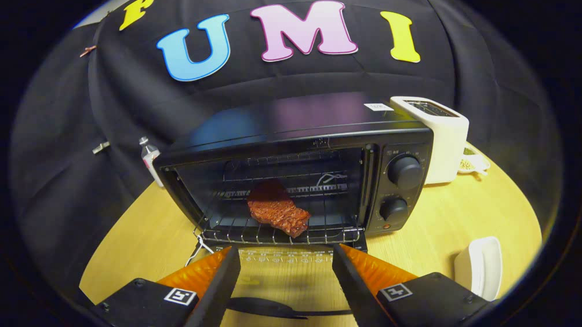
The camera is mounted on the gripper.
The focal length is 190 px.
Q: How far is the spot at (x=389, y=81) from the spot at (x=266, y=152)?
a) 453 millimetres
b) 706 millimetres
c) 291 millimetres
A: b)
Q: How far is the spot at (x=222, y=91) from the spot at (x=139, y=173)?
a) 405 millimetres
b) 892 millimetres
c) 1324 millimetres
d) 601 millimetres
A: d)
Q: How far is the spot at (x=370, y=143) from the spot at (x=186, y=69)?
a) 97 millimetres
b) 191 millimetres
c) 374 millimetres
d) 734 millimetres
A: d)
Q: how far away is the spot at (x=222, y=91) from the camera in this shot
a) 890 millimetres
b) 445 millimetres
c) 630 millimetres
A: c)
